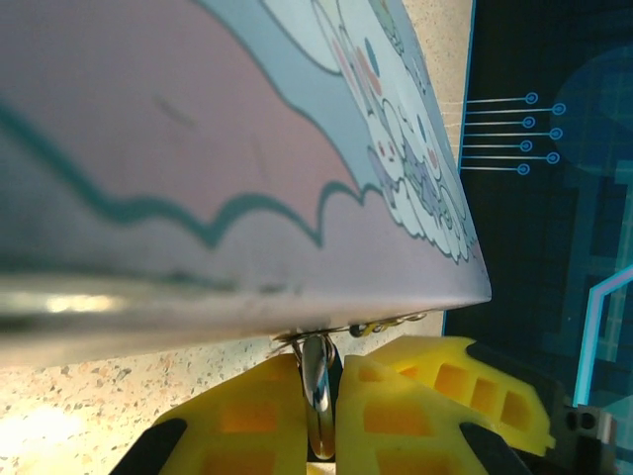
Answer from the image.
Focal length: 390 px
From where this photo was taken, how far away is pixel column 501, row 251?
A: 639 mm B: 1230 mm
Answer: A
So how far away from us is pixel column 72, row 461 in this picture?
A: 132 mm B: 254 mm C: 487 mm
Answer: A
Which of the padlock at column 318, row 396 and pixel column 588, row 44 is at the front, depth-wise?
A: pixel column 588, row 44 B: the padlock at column 318, row 396
Answer: B
What is the depth separation between pixel column 26, row 455 and pixel column 526, row 89, the farther of the two?
A: 120 mm B: 483 mm C: 241 mm
Answer: B
How far off is pixel column 627, row 279 from whoever took this picture?
A: 919 mm B: 1524 mm C: 554 mm D: 334 mm
Answer: C
Guess how far pixel column 110, row 215 is from the lens.
A: 119 mm B: 41 mm C: 70 mm D: 202 mm
Answer: B
